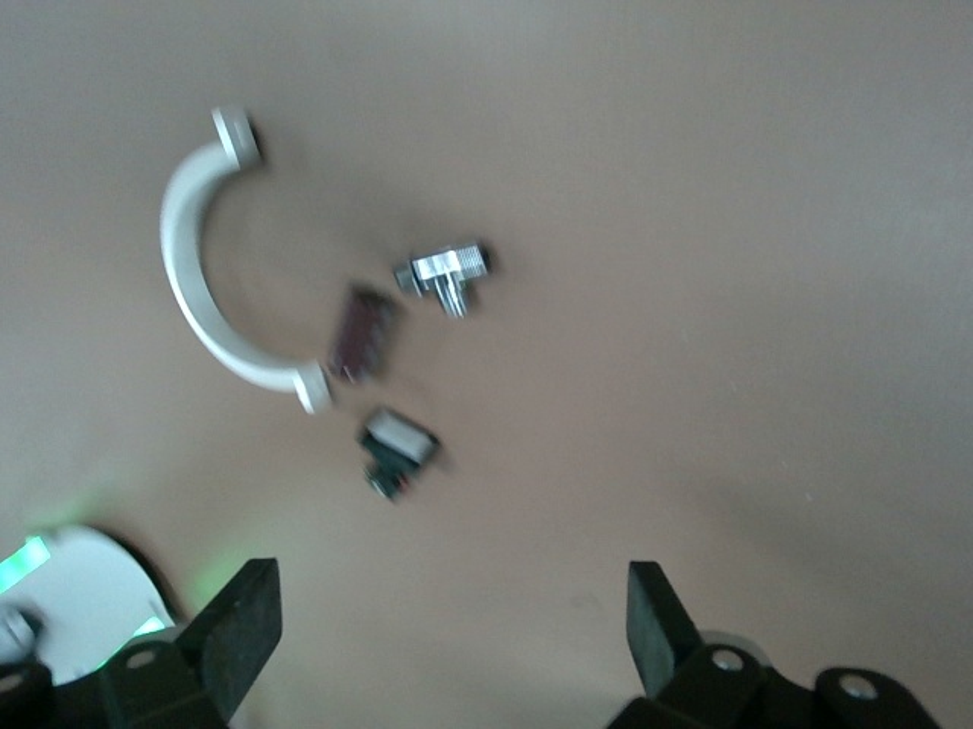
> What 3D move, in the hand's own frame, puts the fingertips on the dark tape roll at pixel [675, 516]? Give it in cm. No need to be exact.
dark tape roll not found
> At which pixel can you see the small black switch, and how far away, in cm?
[399, 448], 40 centimetres
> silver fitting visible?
yes
